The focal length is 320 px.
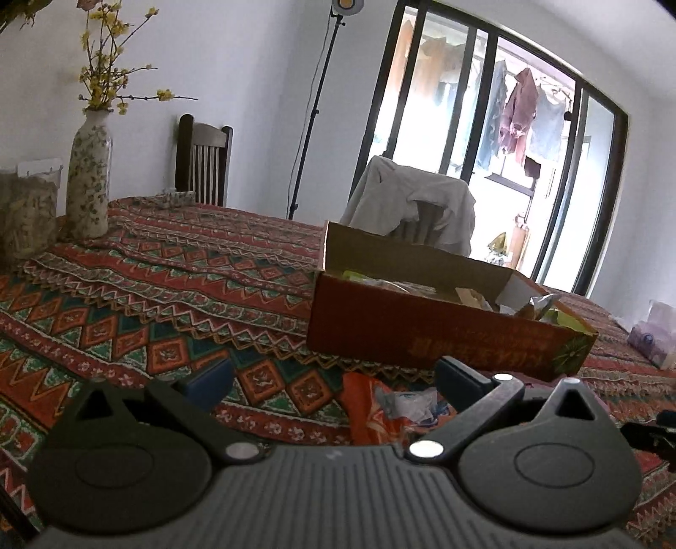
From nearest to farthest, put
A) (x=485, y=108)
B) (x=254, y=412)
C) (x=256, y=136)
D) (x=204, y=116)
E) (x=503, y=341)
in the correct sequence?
(x=254, y=412)
(x=503, y=341)
(x=204, y=116)
(x=256, y=136)
(x=485, y=108)

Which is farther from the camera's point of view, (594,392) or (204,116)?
(204,116)

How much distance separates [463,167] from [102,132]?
2.172 meters

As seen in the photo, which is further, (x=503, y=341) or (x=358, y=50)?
(x=358, y=50)

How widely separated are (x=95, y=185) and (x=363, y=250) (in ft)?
1.366

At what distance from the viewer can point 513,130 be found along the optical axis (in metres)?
2.452

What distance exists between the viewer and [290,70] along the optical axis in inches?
65.52

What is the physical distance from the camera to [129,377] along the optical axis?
17.4 cm

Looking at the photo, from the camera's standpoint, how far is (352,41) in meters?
1.624

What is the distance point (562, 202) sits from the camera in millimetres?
2038

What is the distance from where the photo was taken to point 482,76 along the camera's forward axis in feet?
5.747

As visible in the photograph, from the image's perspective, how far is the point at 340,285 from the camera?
0.797 feet

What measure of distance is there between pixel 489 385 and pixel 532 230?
4363 millimetres

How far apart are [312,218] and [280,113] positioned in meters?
0.721

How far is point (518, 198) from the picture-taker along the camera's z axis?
11.637 ft

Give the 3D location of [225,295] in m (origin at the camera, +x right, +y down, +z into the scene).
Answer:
(-0.117, 0.015, 0.323)

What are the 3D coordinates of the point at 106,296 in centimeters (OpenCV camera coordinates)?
(-22.3, 1.4, 24.9)

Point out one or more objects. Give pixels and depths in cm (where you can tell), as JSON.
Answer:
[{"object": "jar", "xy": [25, 216]}, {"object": "orange cardboard box", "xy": [426, 330], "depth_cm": 25.7}, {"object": "orange packet", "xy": [372, 412], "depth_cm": 17.0}, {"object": "flowered vase", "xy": [90, 175], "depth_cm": 33.0}]
